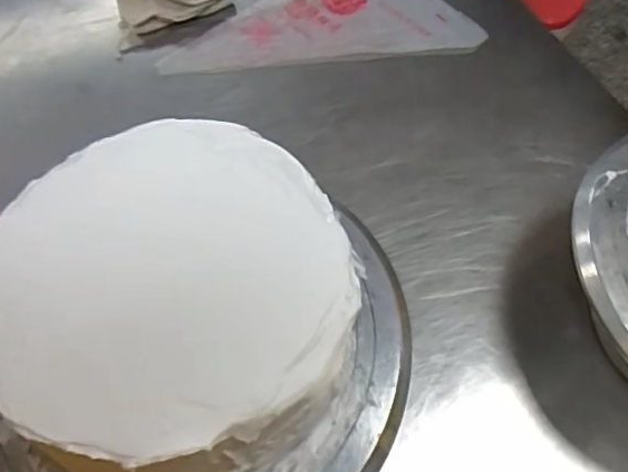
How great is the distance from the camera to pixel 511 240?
63.5cm

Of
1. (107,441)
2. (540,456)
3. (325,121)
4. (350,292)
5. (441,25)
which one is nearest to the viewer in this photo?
(107,441)

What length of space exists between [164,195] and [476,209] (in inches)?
15.14

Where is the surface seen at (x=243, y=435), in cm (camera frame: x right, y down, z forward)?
(-3.2, 9.5, 31.5)

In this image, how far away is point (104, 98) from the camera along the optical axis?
0.728 meters

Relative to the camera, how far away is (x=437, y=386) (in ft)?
1.871

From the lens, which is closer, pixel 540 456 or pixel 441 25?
pixel 540 456

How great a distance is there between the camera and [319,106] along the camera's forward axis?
2.327 ft

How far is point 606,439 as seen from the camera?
1.814 ft

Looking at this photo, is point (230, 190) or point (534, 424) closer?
point (230, 190)

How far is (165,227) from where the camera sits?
0.369m

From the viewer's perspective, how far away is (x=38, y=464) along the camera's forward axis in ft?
1.331

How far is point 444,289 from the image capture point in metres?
0.611

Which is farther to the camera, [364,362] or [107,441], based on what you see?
[364,362]

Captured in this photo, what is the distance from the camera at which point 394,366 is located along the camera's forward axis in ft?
1.482

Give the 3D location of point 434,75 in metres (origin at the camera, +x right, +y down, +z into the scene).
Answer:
(0.151, -0.201, 0.745)

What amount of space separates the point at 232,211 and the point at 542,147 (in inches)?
18.18

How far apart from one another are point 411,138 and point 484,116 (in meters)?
0.100

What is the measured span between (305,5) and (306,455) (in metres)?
0.575

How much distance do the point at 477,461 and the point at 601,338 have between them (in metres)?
0.168

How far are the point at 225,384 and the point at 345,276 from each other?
0.278 ft

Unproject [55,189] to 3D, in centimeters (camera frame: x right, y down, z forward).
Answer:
(-14.8, -2.9, 37.5)

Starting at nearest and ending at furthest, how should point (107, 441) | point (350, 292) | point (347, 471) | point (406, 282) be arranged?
point (107, 441), point (350, 292), point (347, 471), point (406, 282)
